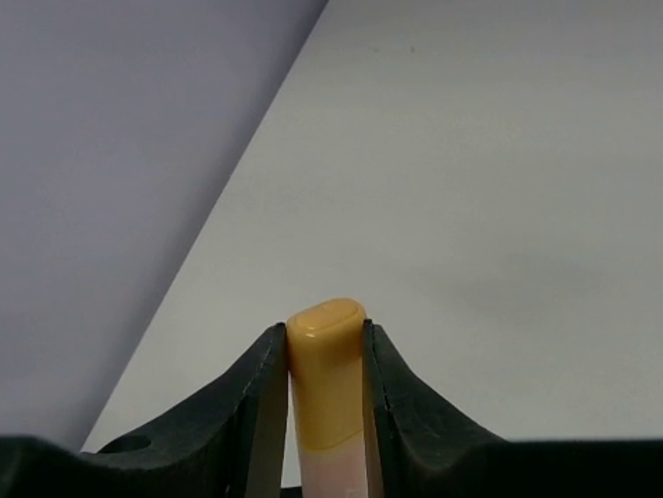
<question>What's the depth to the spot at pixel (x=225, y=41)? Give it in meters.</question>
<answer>About 0.642 meters</answer>
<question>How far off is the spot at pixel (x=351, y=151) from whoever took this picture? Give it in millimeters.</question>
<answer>About 525 millimeters</answer>
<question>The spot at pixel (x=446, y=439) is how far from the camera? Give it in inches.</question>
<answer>About 2.9 inches</answer>
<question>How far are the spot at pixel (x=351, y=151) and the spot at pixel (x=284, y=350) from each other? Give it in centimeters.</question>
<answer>About 40.8 centimeters</answer>
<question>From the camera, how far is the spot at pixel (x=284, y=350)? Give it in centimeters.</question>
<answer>About 13.4 centimeters</answer>
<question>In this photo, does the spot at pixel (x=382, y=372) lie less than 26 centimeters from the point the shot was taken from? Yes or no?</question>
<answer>Yes</answer>
